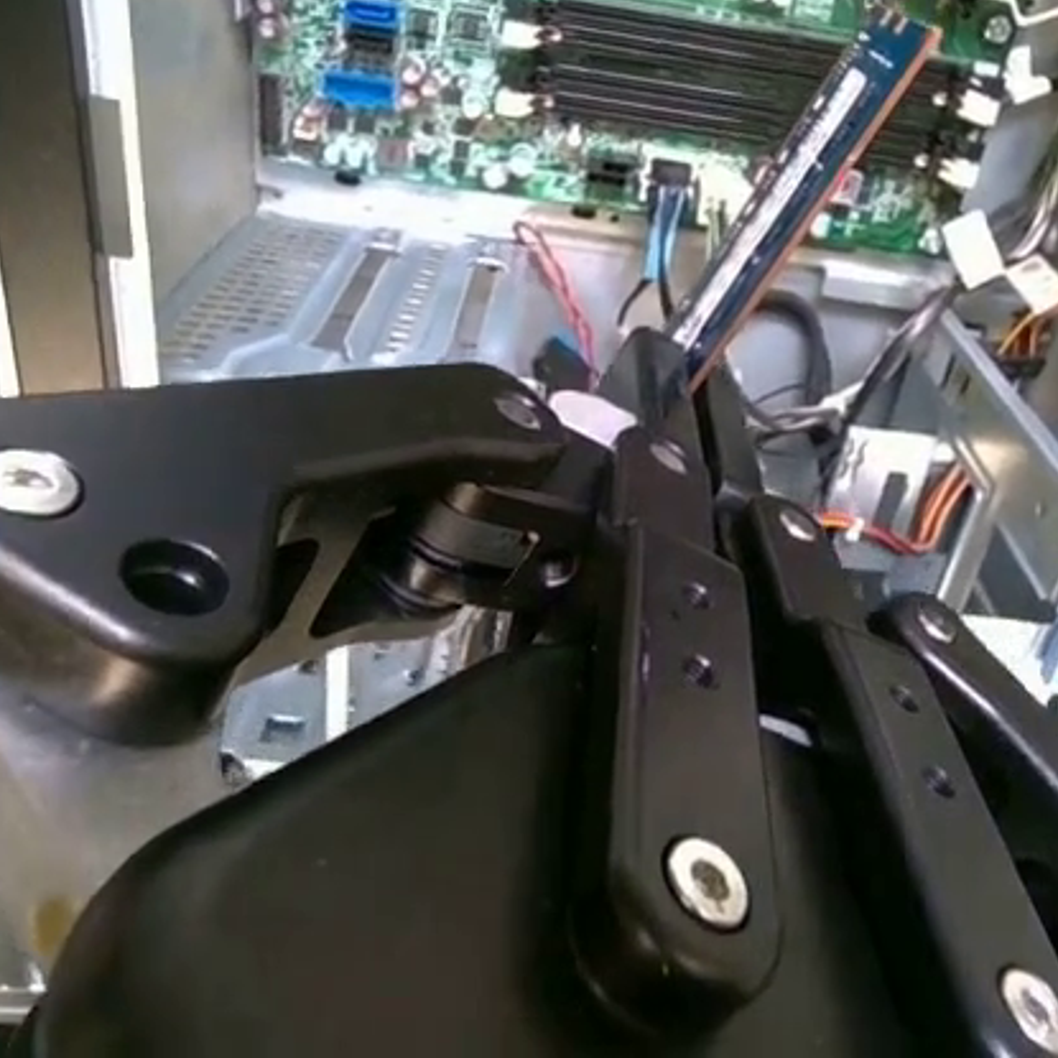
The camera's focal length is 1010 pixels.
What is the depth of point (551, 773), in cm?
7.5
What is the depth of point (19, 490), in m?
0.07
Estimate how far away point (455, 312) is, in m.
0.30
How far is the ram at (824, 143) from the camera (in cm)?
14.0
